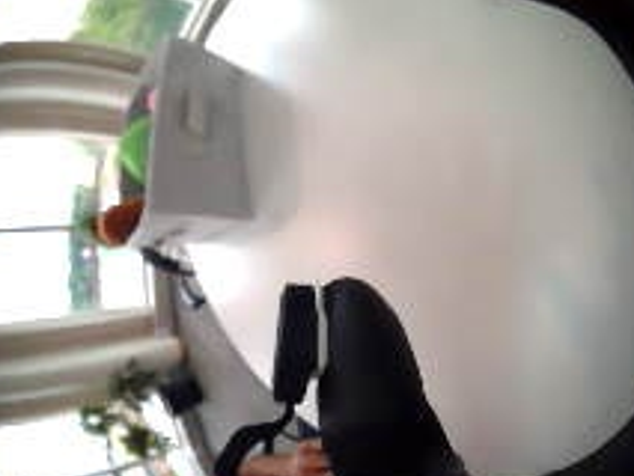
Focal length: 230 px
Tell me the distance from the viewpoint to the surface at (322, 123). I'd estimate 0.253 meters.
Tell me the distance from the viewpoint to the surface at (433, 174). I'd estimate 0.196 meters.
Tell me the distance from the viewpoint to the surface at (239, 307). I'd estimate 0.335 meters.
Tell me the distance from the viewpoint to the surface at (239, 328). I'd estimate 0.336 meters.
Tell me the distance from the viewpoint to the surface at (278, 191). I'd estimate 0.290 meters.
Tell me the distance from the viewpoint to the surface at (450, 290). I'd estimate 0.187 meters.
